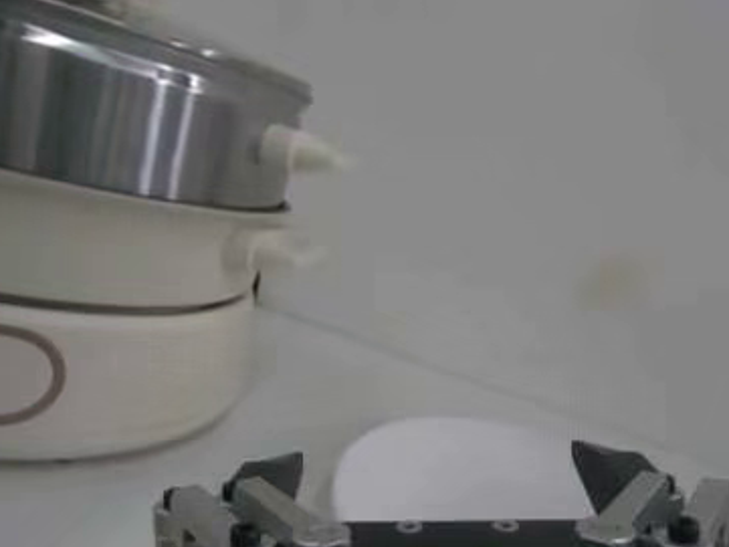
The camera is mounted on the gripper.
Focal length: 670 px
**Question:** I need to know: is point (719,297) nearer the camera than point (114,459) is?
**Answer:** no

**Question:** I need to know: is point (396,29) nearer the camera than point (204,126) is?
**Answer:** no

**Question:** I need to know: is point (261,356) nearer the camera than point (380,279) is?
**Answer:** yes

